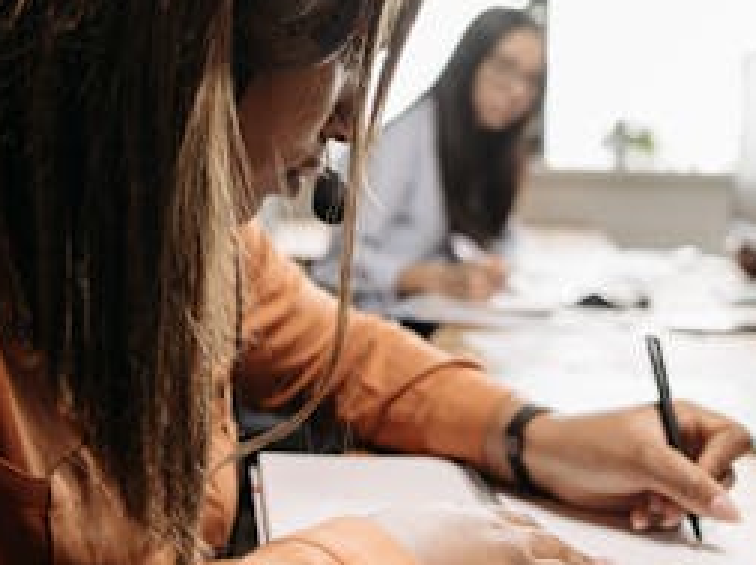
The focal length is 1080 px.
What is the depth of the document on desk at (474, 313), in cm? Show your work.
Edges: (394, 310), (555, 314)
Actual span ≈ 26.4 cm
Span in the image = √((555 − 394)² + (314 − 310)²) = 161 px
Distance = focal length × actual span / span in the image = 1080 × 26.4 / 161 = 177.1 cm
